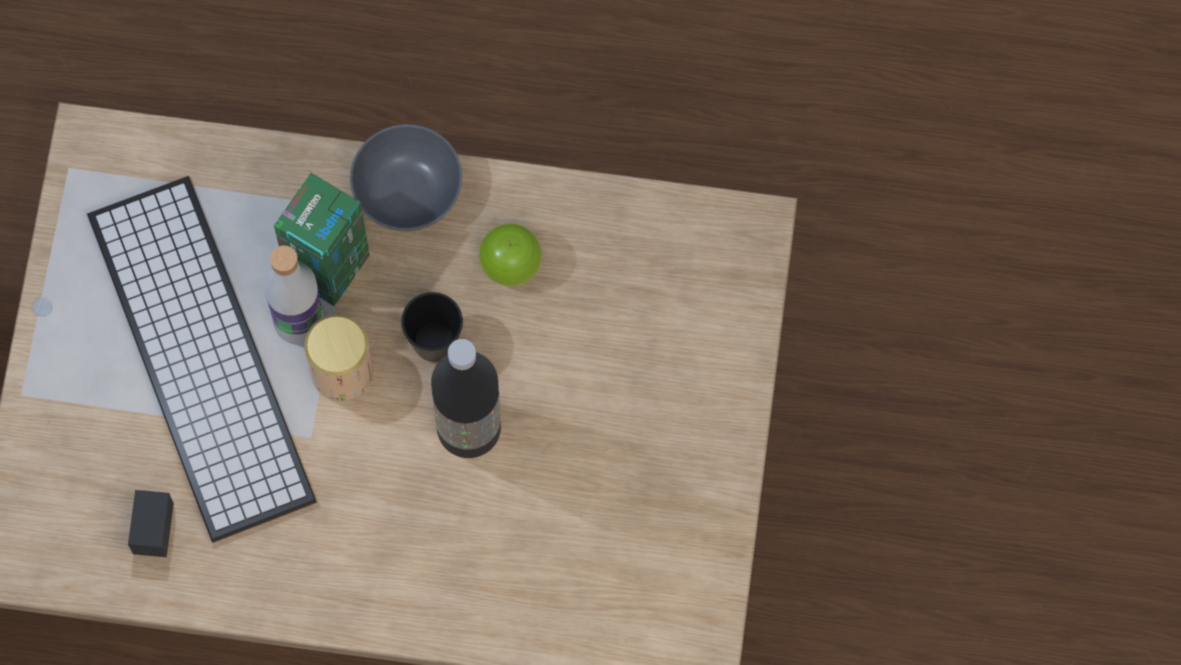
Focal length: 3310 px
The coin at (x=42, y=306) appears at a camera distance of 394 centimeters.
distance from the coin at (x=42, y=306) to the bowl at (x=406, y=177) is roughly 46 centimeters
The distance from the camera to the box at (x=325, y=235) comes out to 377 centimeters.
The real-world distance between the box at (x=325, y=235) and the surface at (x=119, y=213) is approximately 32 centimeters.
